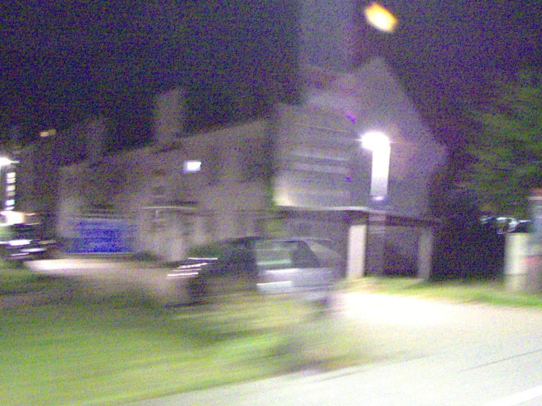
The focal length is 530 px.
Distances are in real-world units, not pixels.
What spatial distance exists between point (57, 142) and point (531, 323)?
161ft

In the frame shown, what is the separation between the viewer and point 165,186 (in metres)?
27.4

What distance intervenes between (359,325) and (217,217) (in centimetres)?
1606

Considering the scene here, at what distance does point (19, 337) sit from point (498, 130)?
11.3 m

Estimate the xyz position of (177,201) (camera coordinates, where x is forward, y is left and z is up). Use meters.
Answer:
(26.36, 4.43, 0.04)

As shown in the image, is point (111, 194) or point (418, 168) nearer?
point (418, 168)

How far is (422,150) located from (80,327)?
66.3ft

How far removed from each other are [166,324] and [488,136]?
35.4 ft

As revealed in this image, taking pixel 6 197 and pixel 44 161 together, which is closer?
pixel 44 161

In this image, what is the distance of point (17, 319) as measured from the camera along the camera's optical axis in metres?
8.11

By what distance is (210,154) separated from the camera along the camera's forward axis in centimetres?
2479

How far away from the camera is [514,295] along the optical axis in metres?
10.8

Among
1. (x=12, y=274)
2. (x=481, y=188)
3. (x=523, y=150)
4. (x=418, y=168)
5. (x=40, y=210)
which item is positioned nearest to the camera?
(x=523, y=150)

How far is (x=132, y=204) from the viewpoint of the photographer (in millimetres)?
31734

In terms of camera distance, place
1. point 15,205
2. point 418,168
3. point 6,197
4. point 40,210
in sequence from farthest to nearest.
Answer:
point 6,197
point 15,205
point 40,210
point 418,168

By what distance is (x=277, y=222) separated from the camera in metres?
19.7

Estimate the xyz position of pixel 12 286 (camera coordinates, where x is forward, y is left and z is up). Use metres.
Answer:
(14.17, 6.43, -2.05)

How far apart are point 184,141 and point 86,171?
1382 centimetres

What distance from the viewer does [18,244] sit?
25547 millimetres

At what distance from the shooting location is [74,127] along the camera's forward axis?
51.5m

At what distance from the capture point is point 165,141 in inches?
1101

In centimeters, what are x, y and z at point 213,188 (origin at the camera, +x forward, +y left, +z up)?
(2412, 246, 60)

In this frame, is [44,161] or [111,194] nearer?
[111,194]
